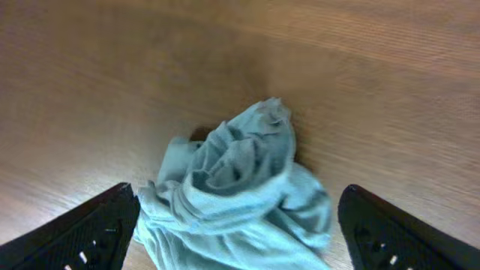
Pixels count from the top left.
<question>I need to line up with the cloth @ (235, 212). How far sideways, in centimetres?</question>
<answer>0.2 centimetres to the left</answer>
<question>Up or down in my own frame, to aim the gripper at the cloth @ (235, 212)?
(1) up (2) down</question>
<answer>2</answer>
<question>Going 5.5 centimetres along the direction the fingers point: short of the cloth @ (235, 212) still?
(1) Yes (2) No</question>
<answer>1</answer>
